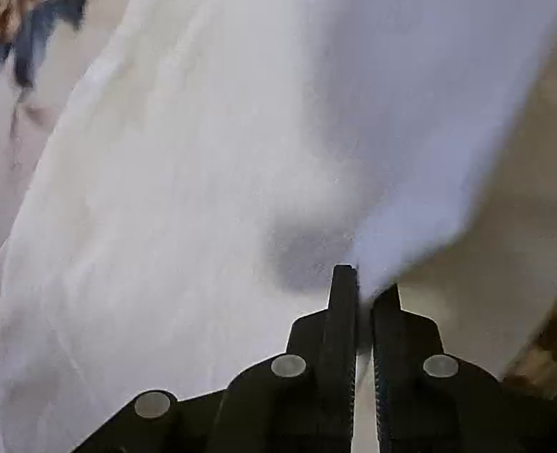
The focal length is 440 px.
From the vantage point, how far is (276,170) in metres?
0.132

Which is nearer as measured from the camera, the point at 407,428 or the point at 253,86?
the point at 407,428

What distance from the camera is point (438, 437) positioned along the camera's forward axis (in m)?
0.065

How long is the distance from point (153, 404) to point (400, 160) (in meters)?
0.086

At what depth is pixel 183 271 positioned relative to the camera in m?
0.149

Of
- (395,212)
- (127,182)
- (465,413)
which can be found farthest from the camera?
(127,182)

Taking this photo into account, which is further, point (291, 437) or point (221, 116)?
point (221, 116)

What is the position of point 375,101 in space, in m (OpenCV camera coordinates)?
(0.027, -0.035, 0.119)

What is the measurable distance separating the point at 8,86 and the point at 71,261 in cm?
13.5

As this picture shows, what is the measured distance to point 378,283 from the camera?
10.1 cm

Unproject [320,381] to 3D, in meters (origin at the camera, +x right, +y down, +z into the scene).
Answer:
(0.007, 0.029, 0.078)

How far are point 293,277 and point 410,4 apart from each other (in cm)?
8.8

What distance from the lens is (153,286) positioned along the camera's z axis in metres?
0.156

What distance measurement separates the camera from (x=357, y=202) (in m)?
0.118

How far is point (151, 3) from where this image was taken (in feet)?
0.502

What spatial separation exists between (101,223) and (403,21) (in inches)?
5.26

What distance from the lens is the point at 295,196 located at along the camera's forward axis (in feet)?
0.420
